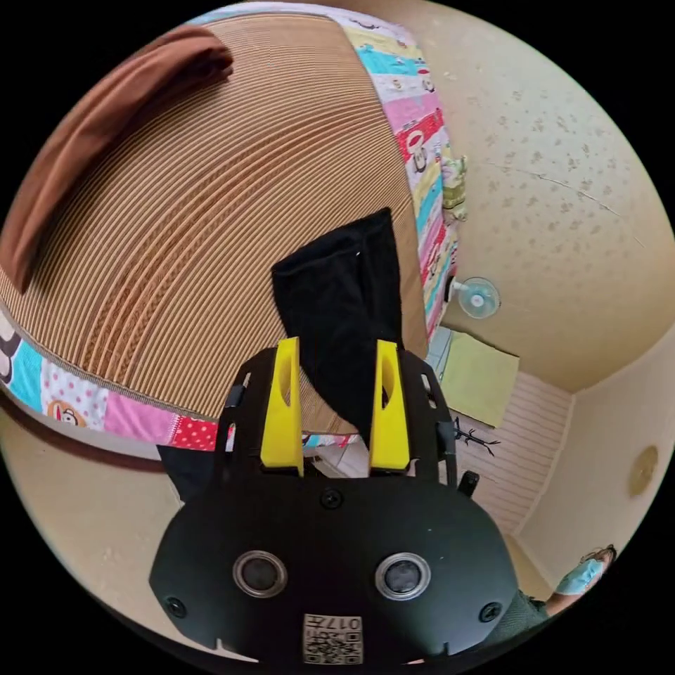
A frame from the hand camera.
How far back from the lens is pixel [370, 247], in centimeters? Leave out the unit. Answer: 46.5
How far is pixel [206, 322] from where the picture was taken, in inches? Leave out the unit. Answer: 9.5
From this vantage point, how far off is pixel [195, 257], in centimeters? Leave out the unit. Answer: 19.9
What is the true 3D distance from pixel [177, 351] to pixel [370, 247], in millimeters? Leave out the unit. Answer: 463
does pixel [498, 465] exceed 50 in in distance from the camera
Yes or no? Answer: yes
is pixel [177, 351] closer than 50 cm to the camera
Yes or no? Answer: yes
